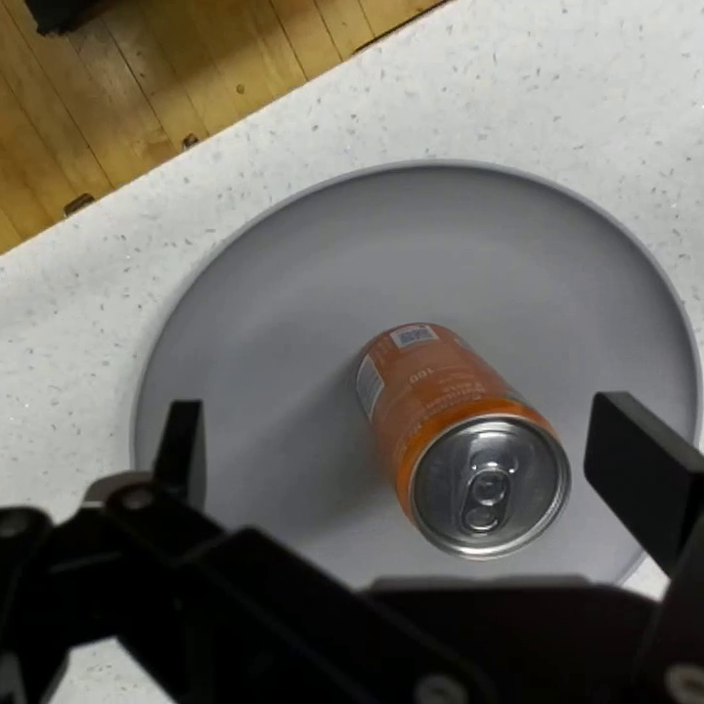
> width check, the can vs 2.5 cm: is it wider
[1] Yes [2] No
1
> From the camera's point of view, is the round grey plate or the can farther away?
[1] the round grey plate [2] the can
1
